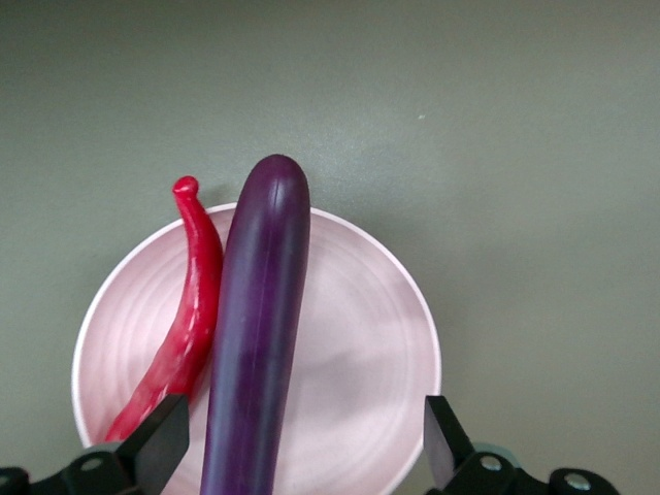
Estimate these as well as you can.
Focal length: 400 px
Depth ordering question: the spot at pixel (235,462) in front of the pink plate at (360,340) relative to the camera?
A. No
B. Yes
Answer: B.
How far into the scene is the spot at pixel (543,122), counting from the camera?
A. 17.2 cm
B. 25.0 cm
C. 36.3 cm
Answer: B.
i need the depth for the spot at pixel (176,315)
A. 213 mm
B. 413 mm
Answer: A.
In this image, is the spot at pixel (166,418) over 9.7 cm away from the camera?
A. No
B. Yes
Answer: B.
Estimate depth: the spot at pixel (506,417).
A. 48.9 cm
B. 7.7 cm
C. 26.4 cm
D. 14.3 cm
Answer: C.
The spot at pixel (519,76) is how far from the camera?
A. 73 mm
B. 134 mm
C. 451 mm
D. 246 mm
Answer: D.
